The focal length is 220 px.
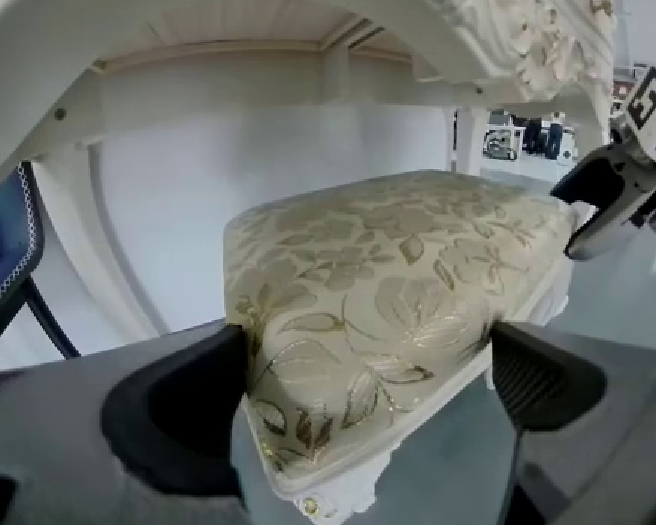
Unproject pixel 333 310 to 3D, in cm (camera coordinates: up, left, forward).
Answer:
(-2.2, -0.2, 10.3)

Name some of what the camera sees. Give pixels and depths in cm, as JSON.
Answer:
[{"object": "stool", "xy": [389, 274], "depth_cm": 10.8}]

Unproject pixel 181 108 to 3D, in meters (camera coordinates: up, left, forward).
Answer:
(0.248, 0.268, 0.311)

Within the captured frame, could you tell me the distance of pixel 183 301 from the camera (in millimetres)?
500

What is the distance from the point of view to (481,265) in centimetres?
10.2

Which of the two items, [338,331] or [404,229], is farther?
[404,229]

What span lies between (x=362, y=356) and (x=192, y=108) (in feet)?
1.490

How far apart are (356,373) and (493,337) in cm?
6.8

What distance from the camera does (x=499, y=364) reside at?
8.5 cm

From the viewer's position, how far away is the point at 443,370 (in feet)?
0.292

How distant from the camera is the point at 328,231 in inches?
5.36

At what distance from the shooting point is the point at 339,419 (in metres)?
0.084

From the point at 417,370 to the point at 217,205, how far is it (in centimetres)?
45.6

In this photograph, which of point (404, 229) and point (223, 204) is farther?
point (223, 204)

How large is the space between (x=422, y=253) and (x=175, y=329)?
617 millimetres

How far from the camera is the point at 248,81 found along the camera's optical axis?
1.062ft

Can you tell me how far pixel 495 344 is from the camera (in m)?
0.090

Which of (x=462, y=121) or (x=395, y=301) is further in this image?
(x=462, y=121)
